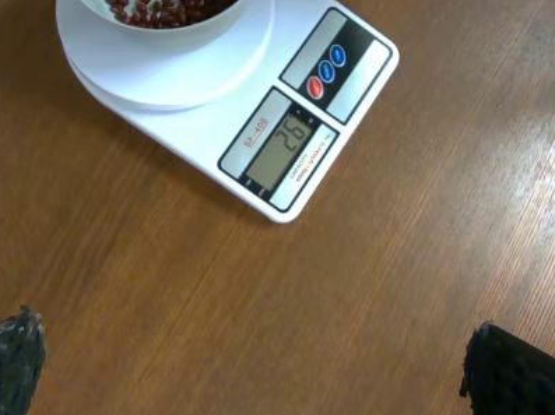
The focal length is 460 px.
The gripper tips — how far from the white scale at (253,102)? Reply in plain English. About 22.5 centimetres.
